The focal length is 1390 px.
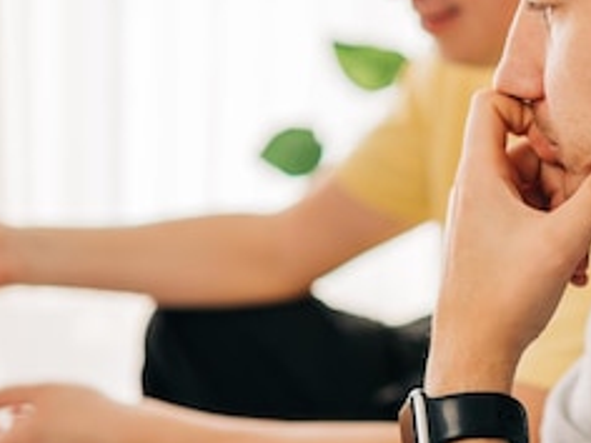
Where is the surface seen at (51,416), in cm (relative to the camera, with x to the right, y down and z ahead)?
(-23, 19, 136)

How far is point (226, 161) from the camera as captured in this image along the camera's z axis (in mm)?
3067

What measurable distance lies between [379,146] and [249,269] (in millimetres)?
231

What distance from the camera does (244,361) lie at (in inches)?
69.0

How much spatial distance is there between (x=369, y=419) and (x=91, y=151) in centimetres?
145

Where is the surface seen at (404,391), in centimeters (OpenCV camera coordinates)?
(14, 21, 173)

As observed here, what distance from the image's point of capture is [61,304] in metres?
3.18

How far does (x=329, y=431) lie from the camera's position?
4.59ft

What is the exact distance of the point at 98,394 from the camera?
4.63 ft

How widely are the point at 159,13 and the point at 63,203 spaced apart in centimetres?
46

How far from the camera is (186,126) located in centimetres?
302

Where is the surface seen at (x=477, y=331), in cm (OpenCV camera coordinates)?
(13, 8, 96)

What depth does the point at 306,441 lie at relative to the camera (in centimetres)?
138

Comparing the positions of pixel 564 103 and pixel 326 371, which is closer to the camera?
pixel 564 103

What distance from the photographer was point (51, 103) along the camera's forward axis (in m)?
2.98

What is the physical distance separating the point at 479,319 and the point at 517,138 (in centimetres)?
18

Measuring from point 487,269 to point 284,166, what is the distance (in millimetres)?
1414

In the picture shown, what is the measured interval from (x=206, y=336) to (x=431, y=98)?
413mm

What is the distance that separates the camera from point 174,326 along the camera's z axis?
176 centimetres
